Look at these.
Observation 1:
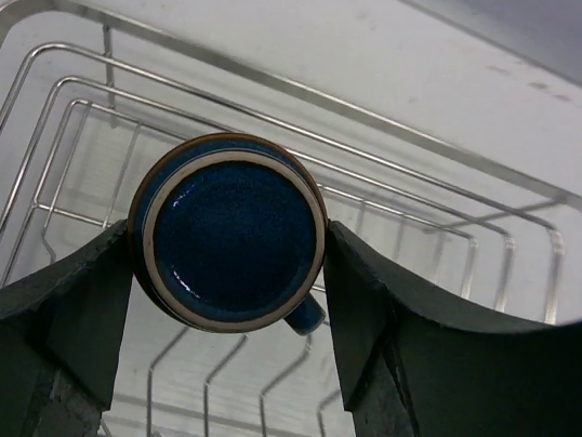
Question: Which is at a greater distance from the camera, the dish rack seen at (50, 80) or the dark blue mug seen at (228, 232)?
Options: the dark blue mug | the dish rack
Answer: the dish rack

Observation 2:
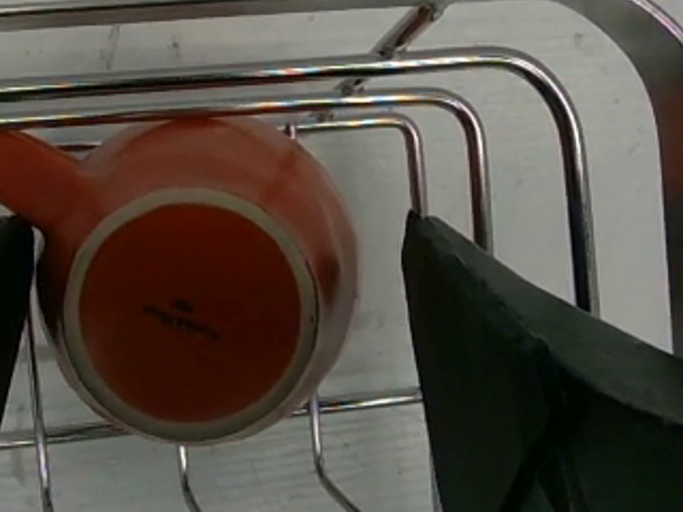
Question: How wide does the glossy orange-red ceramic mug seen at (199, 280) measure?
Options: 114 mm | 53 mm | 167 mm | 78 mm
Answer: 53 mm

